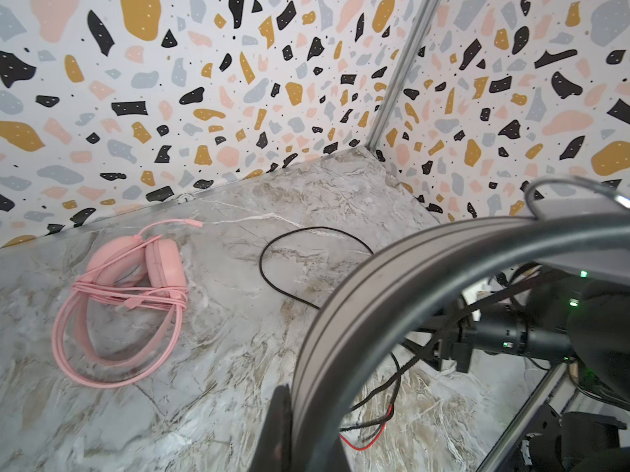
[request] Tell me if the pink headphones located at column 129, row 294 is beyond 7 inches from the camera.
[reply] yes
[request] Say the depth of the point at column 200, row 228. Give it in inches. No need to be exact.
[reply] It's about 24 inches away.
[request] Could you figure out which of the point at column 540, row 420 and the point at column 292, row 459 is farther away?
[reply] The point at column 540, row 420 is deeper.
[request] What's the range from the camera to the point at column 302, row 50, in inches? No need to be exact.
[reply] That's 23 inches.
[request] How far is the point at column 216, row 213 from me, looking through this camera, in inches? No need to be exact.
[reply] Depth: 25 inches.
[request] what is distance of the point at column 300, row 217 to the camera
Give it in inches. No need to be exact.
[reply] Maybe 27 inches.
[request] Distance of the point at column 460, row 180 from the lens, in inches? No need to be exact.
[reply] About 31 inches.
